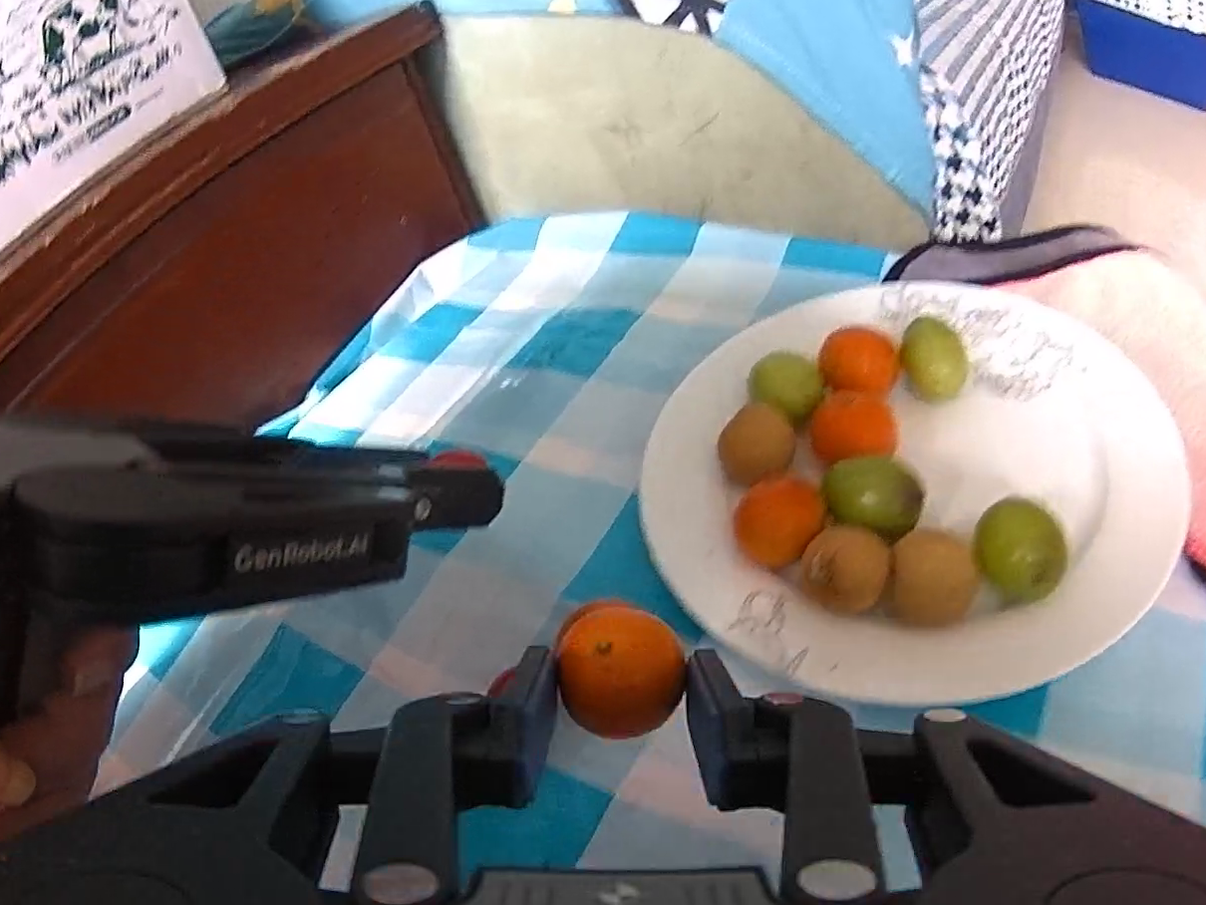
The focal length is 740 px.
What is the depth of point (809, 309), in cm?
32.1
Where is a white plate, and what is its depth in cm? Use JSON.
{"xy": [1055, 421], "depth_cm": 24.8}
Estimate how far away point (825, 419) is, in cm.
25.4
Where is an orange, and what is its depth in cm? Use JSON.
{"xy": [778, 515], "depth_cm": 22.9}
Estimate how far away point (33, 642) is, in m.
0.114
